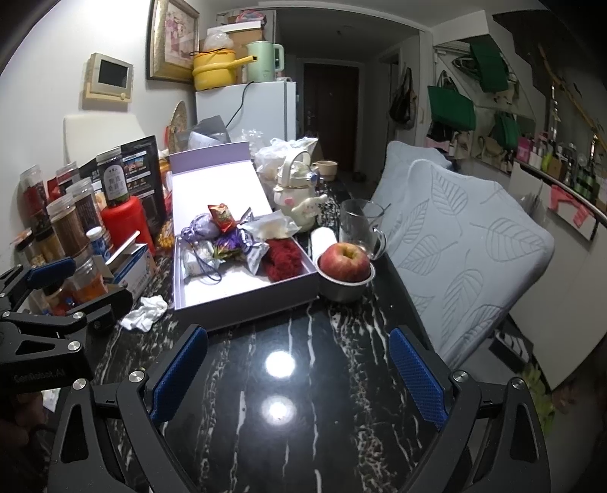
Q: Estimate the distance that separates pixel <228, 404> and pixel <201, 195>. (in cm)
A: That's roughly 45 centimetres.
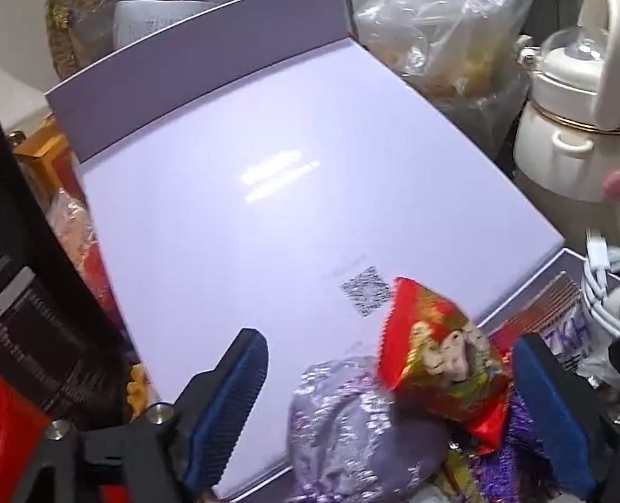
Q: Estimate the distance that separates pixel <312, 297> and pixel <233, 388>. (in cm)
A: That's roughly 9 centimetres.
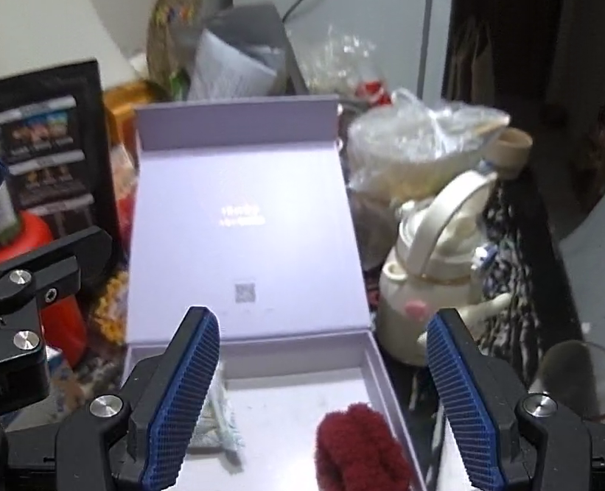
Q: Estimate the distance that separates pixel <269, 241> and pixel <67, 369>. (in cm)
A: That's roughly 23 centimetres.
